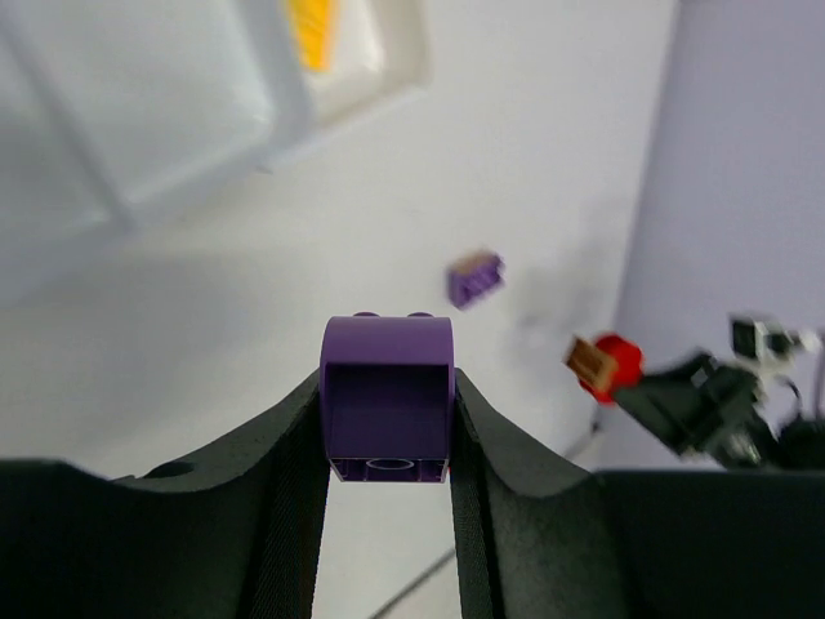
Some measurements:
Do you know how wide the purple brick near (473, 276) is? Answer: Roughly 4 centimetres.
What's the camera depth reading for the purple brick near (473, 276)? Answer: 43 centimetres or so.
